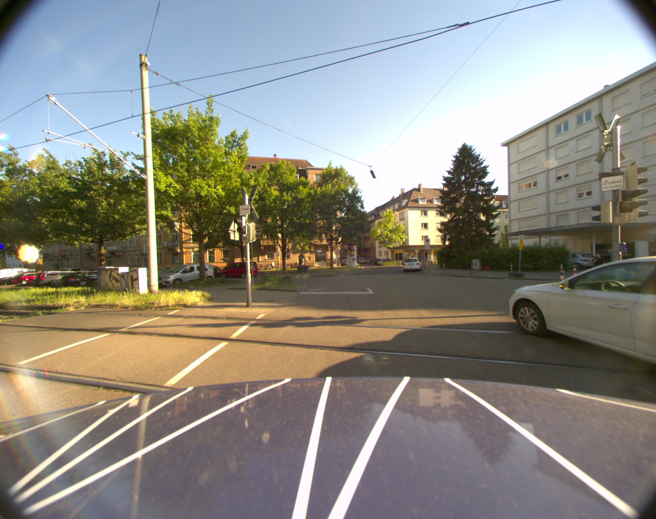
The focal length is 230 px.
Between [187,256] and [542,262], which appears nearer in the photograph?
[542,262]

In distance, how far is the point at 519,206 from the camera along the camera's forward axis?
34.9 metres

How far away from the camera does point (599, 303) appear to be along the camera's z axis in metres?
3.14

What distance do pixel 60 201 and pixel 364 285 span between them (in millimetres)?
29355

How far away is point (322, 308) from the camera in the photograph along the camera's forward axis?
26.4ft

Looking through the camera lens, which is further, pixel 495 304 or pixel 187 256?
pixel 187 256

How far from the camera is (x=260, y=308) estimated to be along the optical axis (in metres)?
8.36

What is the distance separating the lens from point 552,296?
3872 millimetres

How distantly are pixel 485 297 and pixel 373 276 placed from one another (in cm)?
1315

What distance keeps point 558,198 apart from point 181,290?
143 ft

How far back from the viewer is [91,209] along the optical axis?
18.8 meters

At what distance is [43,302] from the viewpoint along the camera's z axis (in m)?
9.97

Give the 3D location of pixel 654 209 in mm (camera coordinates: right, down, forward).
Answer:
(31594, -5050, 22374)

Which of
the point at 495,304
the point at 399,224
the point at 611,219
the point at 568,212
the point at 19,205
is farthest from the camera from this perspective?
the point at 399,224

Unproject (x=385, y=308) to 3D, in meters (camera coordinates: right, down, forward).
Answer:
(1.78, 1.49, 7.37)

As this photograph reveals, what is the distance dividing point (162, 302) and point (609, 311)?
10.9m

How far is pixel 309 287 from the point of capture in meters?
15.4

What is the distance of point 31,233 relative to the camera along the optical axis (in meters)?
18.2

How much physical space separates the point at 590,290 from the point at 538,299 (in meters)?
0.86

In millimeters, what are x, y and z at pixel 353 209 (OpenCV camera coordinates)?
(2998, -6530, 28669)

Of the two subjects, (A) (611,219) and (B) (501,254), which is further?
(A) (611,219)

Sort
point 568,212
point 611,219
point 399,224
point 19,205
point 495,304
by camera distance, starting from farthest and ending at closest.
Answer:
point 399,224 → point 568,212 → point 611,219 → point 19,205 → point 495,304

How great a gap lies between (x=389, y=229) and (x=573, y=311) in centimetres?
4877
